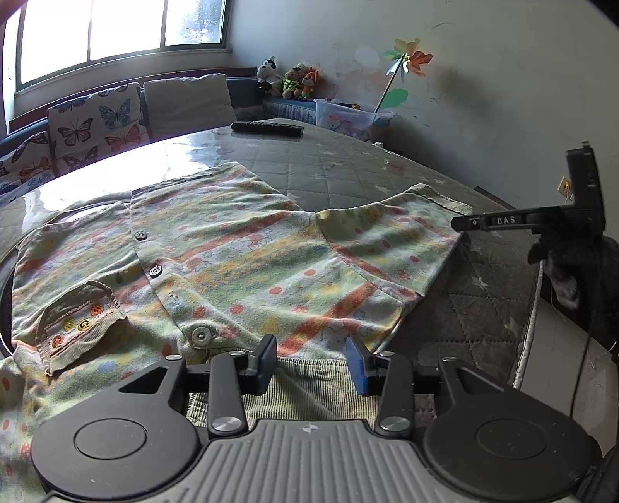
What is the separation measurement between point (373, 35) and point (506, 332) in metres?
1.919

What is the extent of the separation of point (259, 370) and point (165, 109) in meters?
1.890

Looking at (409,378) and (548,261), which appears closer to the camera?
(409,378)

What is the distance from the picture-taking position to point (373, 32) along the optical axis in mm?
1311

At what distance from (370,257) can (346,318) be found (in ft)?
0.270

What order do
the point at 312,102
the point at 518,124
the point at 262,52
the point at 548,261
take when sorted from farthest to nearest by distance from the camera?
the point at 262,52 → the point at 312,102 → the point at 518,124 → the point at 548,261

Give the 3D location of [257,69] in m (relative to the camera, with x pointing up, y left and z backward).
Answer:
(1.789, 0.480, -2.044)

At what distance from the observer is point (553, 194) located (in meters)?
1.069

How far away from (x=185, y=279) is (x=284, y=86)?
214.4 cm

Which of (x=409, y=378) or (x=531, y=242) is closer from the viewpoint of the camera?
(x=409, y=378)

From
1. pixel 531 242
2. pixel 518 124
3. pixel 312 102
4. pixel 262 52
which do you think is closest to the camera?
pixel 531 242

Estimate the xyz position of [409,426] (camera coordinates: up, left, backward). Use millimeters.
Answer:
(-36, -23, -58)

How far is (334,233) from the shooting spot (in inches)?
11.09

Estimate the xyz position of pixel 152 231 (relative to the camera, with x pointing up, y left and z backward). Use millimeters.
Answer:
(42, 166, -265)

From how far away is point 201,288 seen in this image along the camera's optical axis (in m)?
0.212

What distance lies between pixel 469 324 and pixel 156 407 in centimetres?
23.5

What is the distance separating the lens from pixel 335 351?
179 mm

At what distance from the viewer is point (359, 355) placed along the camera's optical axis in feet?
0.357

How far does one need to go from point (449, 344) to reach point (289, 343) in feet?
0.402

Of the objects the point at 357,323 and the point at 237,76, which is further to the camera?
the point at 237,76

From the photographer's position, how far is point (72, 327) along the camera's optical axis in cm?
16.3

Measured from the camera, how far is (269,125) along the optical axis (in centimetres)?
58.1

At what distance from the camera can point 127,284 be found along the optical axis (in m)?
0.206
